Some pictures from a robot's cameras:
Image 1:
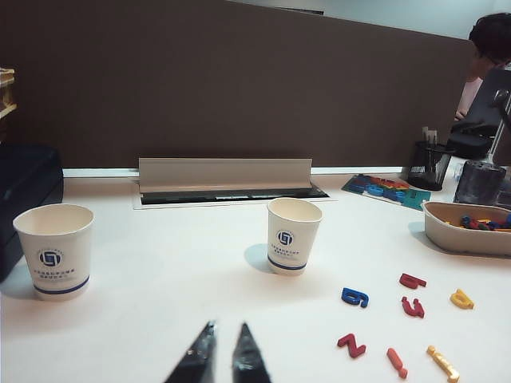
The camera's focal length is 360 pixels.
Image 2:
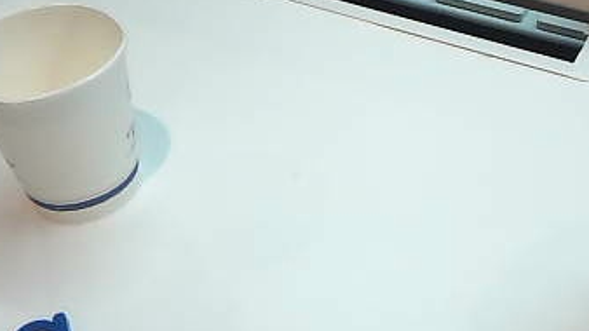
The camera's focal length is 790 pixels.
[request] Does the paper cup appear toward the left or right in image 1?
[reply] left
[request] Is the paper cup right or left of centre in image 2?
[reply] left
